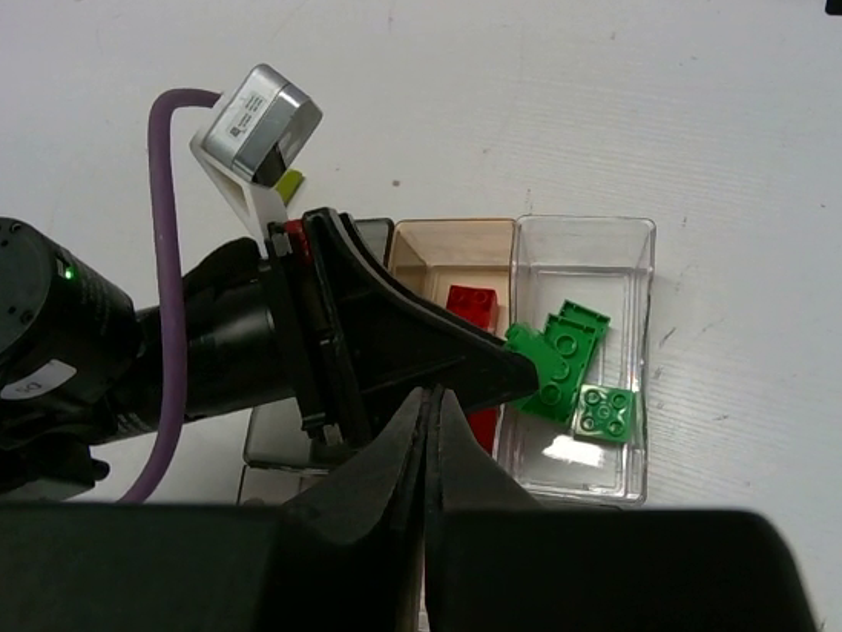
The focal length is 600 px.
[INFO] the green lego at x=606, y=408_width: 3.3 cm
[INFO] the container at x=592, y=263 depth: 40.2 cm
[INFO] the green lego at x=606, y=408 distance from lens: 35.5 cm
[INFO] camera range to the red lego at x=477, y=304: 39.7 cm
